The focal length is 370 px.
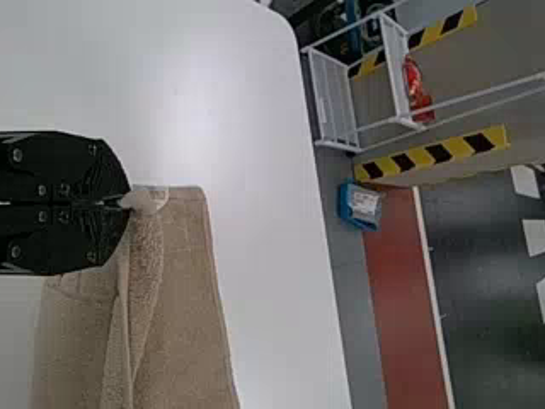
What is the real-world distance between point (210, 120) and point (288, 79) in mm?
185

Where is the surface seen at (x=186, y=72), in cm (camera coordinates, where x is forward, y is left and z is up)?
(42.8, 10.2, 15.6)

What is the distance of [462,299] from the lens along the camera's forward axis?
3.255 m

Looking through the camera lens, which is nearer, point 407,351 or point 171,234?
point 171,234

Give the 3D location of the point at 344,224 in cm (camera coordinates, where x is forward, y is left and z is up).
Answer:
(211.5, -40.5, -11.1)

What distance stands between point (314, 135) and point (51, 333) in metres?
1.844

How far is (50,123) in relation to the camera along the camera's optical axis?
0.308 metres

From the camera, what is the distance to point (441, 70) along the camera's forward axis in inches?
76.49

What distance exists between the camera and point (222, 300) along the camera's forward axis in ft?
1.329

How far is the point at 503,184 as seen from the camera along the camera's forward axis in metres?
5.100

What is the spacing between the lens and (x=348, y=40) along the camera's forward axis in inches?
91.21

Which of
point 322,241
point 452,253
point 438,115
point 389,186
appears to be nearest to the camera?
point 322,241

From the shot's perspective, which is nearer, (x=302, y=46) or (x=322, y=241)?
(x=322, y=241)

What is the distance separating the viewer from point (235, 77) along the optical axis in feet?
1.593

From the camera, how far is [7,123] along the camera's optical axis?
28.4cm

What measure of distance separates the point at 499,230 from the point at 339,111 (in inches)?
137.08

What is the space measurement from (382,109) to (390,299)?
1.164 meters

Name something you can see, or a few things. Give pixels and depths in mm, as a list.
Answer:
- towel (184,299): 358 mm
